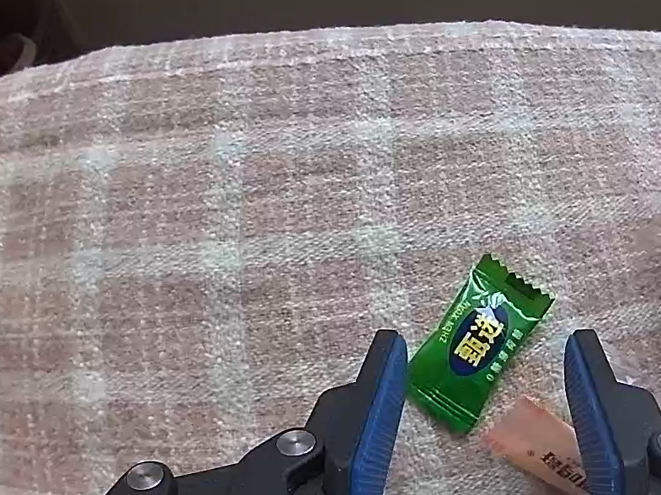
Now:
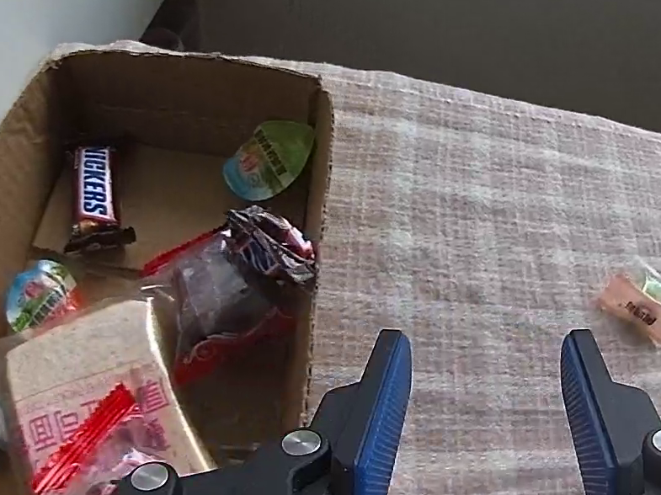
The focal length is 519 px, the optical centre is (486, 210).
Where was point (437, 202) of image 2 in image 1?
[136, 298]
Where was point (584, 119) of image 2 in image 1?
[453, 31]
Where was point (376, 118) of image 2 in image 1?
[56, 148]
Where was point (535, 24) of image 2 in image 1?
out of view
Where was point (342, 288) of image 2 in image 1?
[28, 486]
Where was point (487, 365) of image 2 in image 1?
out of view
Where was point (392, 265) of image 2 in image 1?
[80, 441]
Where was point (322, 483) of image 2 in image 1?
on the gripper
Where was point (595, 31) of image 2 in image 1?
out of view
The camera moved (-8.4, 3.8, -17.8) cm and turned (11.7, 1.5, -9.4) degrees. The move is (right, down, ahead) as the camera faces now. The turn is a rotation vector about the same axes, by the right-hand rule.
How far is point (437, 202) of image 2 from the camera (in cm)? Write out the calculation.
In image 1: (136, 298)
Lens distortion: too large to triangulate
Depth by eye: about 29.6 cm
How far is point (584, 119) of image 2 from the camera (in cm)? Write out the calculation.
In image 1: (453, 31)
Lens distortion: too large to triangulate
Depth by eye: about 38.1 cm
